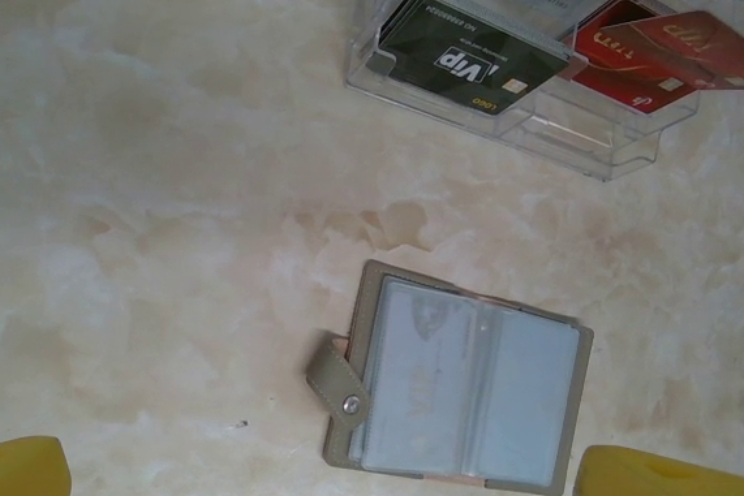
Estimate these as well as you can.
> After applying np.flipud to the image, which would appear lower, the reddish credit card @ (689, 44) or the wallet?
the reddish credit card
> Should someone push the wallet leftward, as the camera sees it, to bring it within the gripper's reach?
yes
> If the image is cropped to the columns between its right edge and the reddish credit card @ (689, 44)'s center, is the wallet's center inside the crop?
no
